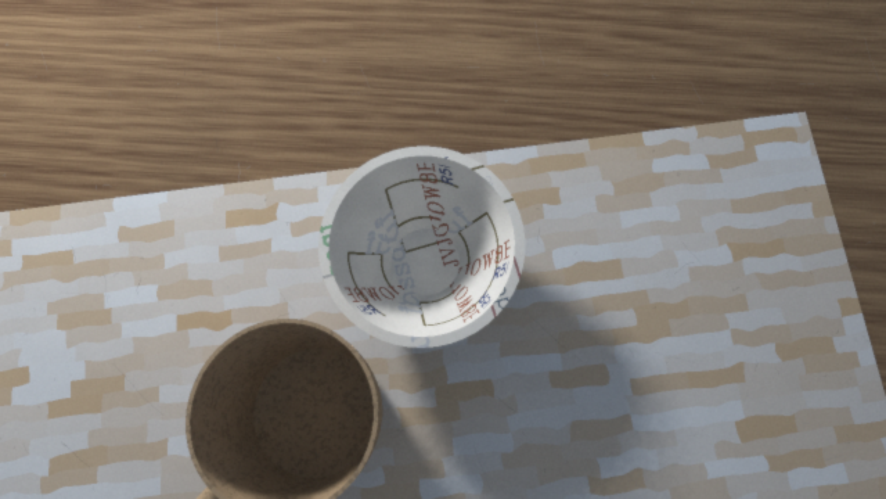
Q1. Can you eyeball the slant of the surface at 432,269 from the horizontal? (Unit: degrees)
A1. 0

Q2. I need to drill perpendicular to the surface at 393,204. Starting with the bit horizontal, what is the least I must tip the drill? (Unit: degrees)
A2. 35

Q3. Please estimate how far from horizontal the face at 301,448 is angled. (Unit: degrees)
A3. 0

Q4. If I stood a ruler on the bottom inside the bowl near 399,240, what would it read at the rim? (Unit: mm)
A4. 41

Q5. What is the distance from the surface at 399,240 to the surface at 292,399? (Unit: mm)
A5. 99

